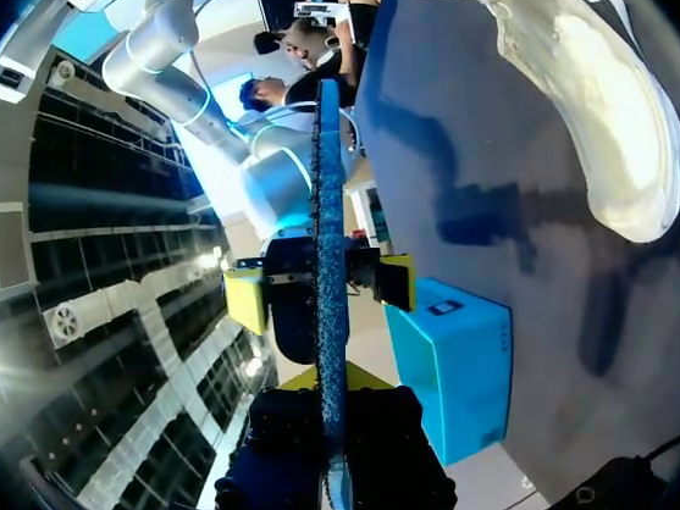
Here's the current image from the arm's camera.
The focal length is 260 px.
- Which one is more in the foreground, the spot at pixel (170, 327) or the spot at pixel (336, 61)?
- the spot at pixel (336, 61)
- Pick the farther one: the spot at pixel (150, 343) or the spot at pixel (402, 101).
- the spot at pixel (150, 343)
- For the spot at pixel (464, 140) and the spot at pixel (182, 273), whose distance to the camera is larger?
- the spot at pixel (182, 273)
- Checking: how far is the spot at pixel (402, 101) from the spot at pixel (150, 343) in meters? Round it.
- 5.0 meters
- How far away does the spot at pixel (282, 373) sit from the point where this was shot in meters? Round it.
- 2.6 meters
